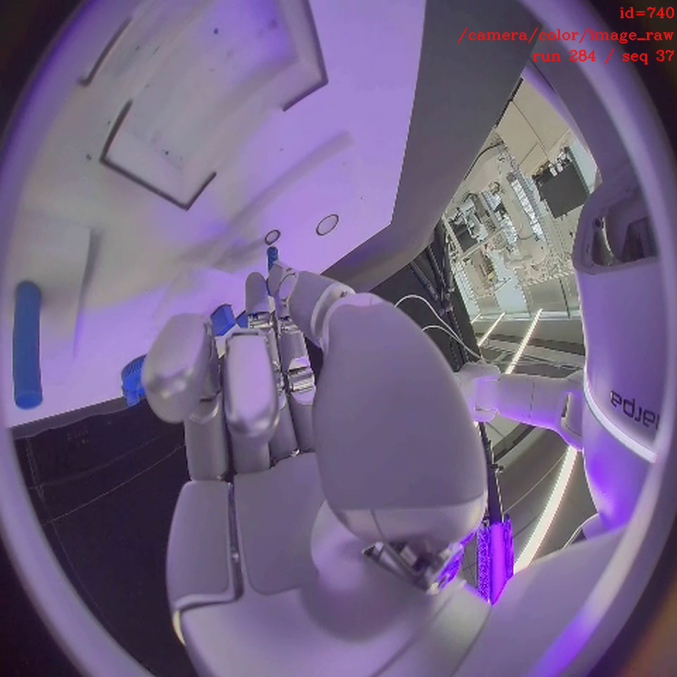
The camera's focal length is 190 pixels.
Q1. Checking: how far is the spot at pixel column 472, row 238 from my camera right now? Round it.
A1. 244 cm

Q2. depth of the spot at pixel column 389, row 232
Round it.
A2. 27 cm

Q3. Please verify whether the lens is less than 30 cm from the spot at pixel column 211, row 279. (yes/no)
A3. yes

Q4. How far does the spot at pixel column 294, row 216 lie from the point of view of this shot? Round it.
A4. 12 cm

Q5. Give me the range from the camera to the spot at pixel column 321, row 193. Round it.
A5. 12 cm

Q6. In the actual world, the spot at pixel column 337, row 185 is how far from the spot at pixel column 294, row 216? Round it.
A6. 4 cm

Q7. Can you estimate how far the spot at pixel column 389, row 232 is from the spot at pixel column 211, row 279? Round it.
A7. 25 cm

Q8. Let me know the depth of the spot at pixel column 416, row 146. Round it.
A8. 12 cm

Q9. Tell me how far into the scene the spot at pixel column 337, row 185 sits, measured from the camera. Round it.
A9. 12 cm

